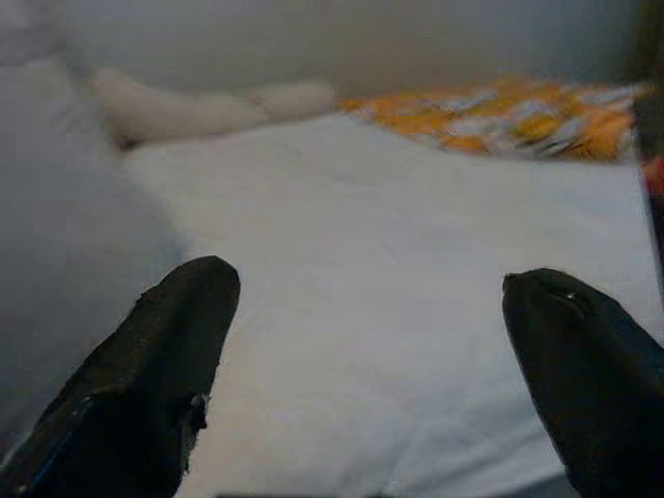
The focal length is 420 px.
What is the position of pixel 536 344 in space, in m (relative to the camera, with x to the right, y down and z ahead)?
(0.041, 0.020, 0.087)

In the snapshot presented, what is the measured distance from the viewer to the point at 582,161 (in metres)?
0.845

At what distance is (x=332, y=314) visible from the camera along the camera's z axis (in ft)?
1.582

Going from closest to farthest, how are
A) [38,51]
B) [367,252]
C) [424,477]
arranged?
[424,477] < [367,252] < [38,51]

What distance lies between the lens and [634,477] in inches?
2.45

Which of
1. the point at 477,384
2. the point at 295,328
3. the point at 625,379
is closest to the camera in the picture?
the point at 625,379

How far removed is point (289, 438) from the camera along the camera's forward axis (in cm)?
35.9

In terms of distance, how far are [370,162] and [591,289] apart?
2.855 feet

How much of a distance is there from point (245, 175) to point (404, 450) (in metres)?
0.693

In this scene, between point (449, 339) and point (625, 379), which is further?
point (449, 339)

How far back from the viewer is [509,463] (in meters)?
0.363

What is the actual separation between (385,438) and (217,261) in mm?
319

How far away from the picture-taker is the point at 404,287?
0.521 meters

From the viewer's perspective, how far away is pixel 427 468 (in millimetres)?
355

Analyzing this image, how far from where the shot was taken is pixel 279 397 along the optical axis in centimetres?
38.7

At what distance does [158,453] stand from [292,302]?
1.450 feet

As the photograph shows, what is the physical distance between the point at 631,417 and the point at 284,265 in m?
0.532

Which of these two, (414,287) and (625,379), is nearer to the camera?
(625,379)

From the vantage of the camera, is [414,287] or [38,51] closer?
[414,287]

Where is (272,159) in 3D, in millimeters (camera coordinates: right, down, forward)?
(-147, -209, 1002)

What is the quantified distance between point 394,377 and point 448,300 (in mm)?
134

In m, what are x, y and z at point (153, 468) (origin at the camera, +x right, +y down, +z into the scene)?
(-0.028, 0.034, 0.065)

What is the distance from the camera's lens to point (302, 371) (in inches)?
16.20
